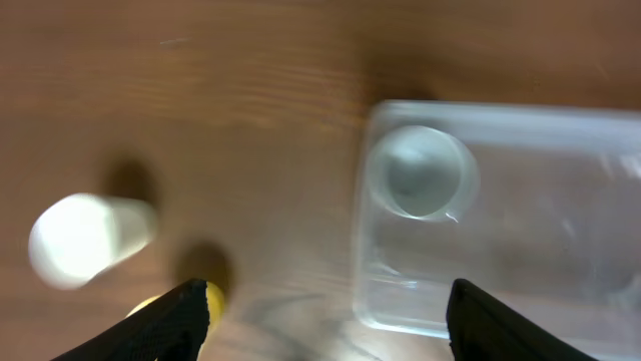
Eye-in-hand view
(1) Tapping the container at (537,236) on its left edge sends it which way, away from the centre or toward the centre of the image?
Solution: Away from the centre.
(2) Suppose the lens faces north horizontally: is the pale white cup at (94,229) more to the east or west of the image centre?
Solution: West.
